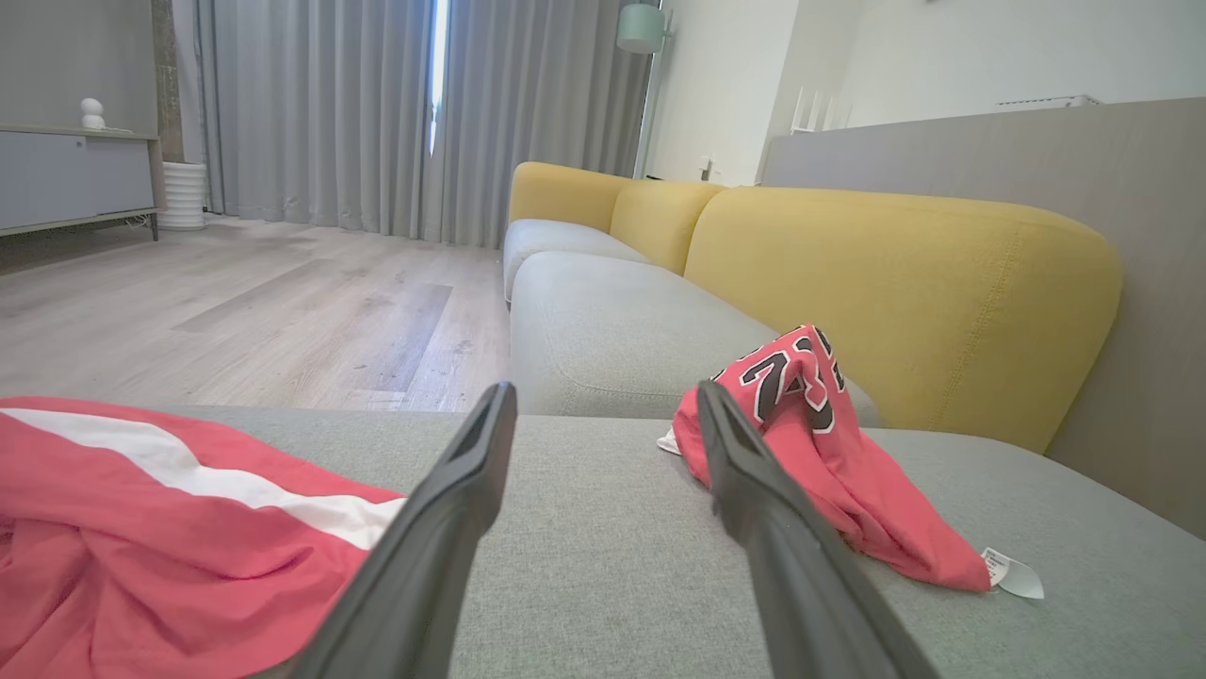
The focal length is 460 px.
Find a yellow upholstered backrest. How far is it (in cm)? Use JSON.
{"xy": [956, 290], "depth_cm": 69.1}
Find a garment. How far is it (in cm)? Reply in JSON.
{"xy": [785, 383], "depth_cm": 31.0}
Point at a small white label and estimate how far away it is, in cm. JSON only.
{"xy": [1011, 576], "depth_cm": 29.6}
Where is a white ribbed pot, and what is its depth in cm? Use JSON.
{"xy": [182, 218], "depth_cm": 238.4}
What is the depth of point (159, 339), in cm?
123.2
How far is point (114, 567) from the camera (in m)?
0.176
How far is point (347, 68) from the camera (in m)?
2.933
